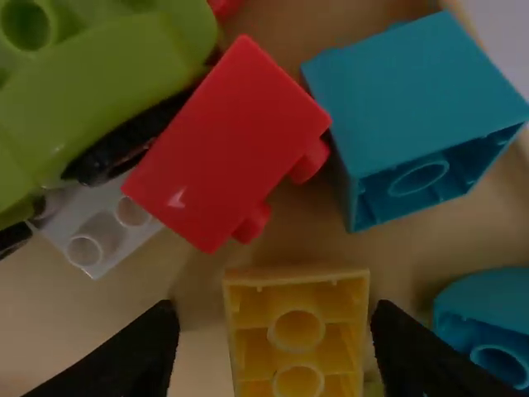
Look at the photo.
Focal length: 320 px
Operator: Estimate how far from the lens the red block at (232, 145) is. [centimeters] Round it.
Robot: 5 centimeters.
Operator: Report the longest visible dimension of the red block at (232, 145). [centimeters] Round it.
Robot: 3 centimeters.
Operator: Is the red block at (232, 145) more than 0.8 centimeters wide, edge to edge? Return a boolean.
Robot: True
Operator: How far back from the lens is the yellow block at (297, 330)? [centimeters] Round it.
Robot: 8 centimeters.
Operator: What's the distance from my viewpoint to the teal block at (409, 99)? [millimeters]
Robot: 58 millimeters.
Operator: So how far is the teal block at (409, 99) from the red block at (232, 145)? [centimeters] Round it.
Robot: 3 centimeters.
